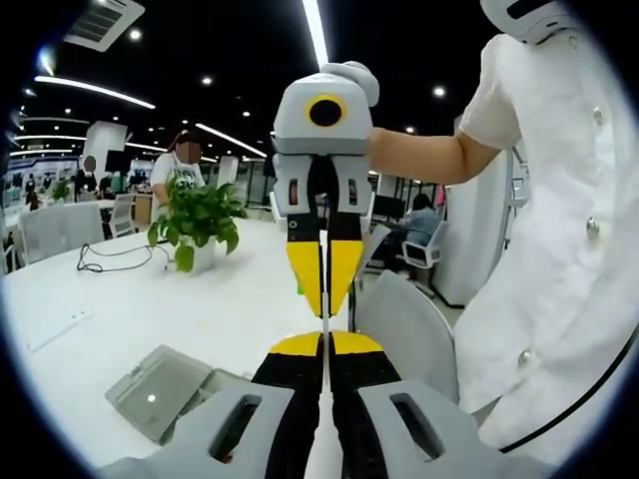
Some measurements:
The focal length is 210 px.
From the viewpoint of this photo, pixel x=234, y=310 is forty-six centimetres away.
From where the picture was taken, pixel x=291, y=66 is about two hundred thirty-three centimetres away.
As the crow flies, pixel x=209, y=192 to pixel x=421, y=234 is two hundred twenty-eight centimetres.
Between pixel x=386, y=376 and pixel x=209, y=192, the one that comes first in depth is pixel x=386, y=376.
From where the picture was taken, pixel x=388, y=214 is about three hundred fifty-six centimetres away.
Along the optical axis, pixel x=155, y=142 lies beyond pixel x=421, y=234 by one hundred thirty-four centimetres.
